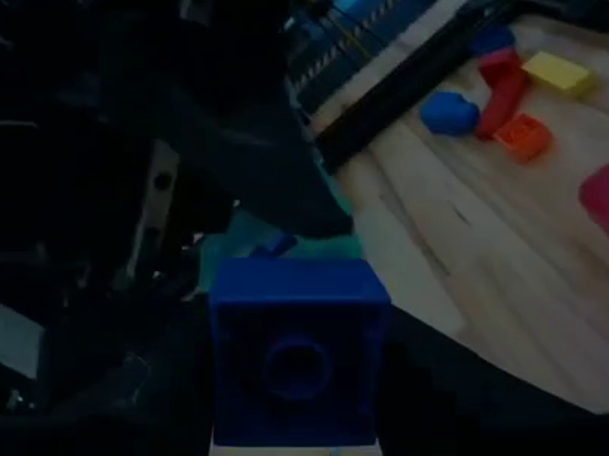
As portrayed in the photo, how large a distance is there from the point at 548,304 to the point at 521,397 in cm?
32.1

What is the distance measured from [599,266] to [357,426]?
315mm

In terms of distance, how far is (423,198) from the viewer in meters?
0.499

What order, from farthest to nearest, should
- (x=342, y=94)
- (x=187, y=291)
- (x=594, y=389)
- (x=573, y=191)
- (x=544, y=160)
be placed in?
1. (x=342, y=94)
2. (x=187, y=291)
3. (x=544, y=160)
4. (x=573, y=191)
5. (x=594, y=389)

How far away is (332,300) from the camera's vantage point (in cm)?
8.5

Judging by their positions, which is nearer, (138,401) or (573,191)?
(138,401)

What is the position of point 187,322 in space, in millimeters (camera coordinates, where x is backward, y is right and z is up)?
(-87, -22, -17)

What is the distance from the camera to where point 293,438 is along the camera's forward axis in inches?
3.66

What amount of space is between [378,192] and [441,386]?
0.488m

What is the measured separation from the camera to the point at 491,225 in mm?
426

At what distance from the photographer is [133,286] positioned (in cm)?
17.3

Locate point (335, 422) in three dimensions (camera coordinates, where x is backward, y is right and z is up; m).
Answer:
(-0.094, 0.006, -0.037)

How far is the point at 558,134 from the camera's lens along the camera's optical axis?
0.440 metres

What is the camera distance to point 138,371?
67 millimetres

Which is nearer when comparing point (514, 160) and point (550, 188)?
point (550, 188)

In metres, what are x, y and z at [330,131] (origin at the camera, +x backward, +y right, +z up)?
(-0.672, 0.033, 0.131)

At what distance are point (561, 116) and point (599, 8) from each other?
12.0 cm

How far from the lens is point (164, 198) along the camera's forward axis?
167mm

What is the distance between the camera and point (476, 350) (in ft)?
1.195

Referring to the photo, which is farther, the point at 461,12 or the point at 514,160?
the point at 461,12

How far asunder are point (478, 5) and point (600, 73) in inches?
8.52

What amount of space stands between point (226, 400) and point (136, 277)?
98mm

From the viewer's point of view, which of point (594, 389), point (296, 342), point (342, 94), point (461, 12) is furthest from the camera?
point (342, 94)
